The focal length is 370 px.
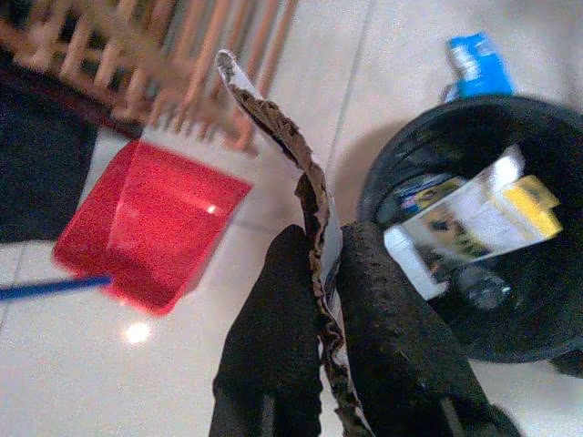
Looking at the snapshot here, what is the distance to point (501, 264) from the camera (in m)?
0.487

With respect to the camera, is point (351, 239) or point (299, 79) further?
point (299, 79)

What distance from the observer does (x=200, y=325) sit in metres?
0.642

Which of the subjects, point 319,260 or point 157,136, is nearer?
point 319,260

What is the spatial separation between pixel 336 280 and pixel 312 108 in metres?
0.584

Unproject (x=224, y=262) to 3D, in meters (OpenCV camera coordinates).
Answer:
(-0.121, 0.077, 0.649)

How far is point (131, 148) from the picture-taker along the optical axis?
2.176ft

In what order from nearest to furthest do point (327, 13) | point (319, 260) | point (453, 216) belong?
point (319, 260) < point (453, 216) < point (327, 13)

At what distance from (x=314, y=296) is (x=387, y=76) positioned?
613 mm

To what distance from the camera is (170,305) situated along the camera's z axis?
54.8 centimetres

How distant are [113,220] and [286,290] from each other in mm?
689

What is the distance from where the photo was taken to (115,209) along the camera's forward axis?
26.53 inches

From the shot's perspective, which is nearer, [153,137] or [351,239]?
[351,239]

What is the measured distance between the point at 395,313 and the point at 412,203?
1.591ft

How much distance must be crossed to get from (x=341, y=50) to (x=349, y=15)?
61 mm

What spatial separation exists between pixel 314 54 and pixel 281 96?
0.091m

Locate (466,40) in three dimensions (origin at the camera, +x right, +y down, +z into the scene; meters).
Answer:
(0.274, -0.283, 0.576)

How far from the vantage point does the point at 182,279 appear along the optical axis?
644 millimetres

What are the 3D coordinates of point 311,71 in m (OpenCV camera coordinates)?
(0.030, -0.252, 0.626)

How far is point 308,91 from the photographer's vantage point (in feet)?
2.054

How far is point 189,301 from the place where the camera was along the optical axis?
2.144ft

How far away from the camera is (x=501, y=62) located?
561mm

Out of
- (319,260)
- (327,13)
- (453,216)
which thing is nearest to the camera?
(319,260)
